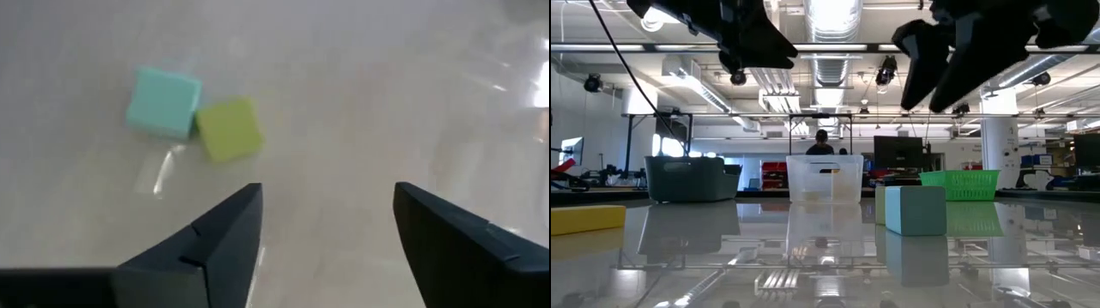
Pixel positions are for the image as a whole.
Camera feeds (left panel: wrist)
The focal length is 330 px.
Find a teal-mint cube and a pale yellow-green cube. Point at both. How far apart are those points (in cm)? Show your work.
Teal-mint cube: pixel (163, 100), depth: about 17.0 cm
Pale yellow-green cube: pixel (229, 130), depth: about 18.8 cm
Difference across the image: about 3.4 cm
Depth difference = 18.8 - 17.0 = 1.8 cm
Straight-line distance = sqrt(difference across the image^2 + depth difference^2) = sqrt(3.4^2 + 1.8^2) = 3.8 cm
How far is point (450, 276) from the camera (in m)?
0.074
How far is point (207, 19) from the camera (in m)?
0.205
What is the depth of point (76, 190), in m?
0.175
